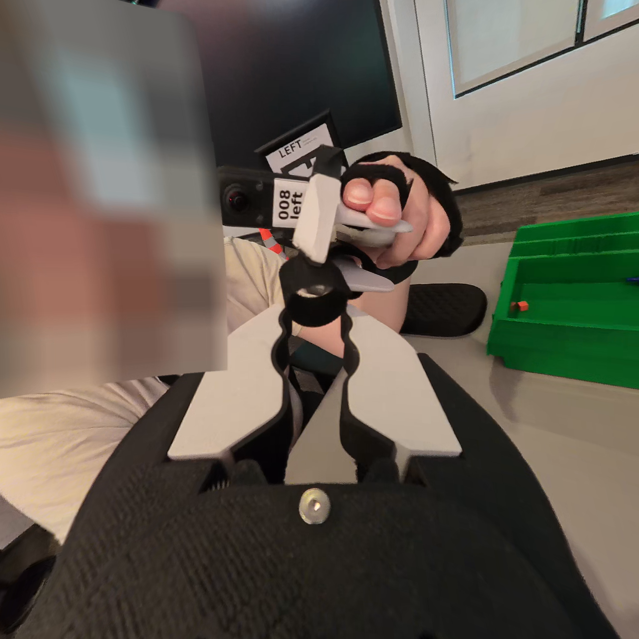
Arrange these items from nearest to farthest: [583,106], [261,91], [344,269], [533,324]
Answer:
[344,269], [533,324], [261,91], [583,106]

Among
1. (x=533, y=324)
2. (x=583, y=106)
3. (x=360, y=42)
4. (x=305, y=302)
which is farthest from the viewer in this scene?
(x=583, y=106)

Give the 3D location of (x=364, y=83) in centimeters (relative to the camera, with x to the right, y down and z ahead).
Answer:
(18.2, -95.0, 107.9)

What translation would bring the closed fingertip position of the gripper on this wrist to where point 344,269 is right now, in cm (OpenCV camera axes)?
(1.7, -2.4, 1.8)

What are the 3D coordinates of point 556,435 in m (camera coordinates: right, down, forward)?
(0.253, 0.123, 0.286)

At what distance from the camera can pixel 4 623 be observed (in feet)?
3.66

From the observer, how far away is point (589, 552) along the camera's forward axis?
0.721ft

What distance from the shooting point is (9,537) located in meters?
0.93

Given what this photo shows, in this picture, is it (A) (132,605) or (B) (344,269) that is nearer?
(A) (132,605)

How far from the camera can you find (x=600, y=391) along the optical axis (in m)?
0.30

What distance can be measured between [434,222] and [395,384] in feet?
0.47

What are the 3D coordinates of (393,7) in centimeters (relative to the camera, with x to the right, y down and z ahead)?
(48.6, -205.5, 176.6)

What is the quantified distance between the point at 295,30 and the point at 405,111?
127.3 cm

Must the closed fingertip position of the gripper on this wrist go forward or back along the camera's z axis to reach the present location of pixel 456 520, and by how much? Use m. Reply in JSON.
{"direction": "back", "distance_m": 0.097}

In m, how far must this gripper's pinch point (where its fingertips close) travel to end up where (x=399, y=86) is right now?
2.46

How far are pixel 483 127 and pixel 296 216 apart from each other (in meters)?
2.70

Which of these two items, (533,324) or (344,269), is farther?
(533,324)

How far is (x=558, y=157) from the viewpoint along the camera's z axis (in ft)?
6.59

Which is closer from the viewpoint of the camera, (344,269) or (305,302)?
(305,302)

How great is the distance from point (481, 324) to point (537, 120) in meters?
2.47

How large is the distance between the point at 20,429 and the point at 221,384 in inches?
12.18

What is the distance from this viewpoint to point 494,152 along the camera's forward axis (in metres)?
2.18

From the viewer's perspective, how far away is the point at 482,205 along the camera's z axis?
221.4cm

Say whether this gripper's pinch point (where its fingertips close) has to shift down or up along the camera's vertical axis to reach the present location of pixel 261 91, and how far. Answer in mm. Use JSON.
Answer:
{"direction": "up", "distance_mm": 1040}

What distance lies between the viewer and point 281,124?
1.30 meters

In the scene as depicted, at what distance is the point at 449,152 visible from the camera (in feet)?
7.65

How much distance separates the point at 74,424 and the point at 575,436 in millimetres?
514
